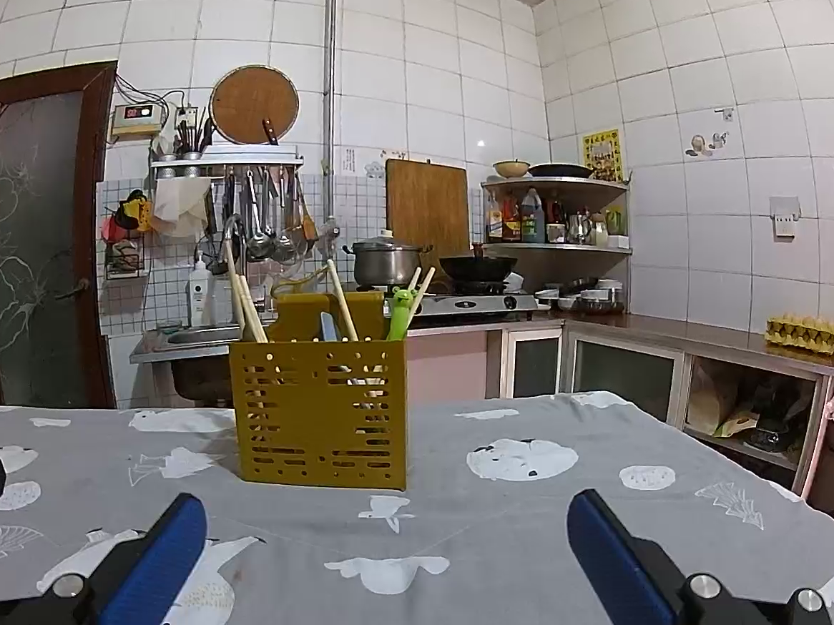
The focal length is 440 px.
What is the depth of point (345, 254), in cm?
180.6
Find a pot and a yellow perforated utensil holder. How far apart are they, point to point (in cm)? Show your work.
Pot: at (386, 259), depth: about 147.7 cm
Yellow perforated utensil holder: at (322, 415), depth: about 36.7 cm
Gap in the image plane: about 40.3 cm
Depth gap = 147.7 - 36.7 = 111.0 cm
Total distance = sqrt(gap in the image plane^2 + depth gap^2) = sqrt(40.3^2 + 111.0^2) = 118.1 cm
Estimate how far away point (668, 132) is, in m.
1.521
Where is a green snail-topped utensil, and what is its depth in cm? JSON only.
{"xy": [400, 313], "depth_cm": 40.8}
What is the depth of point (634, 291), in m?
1.886
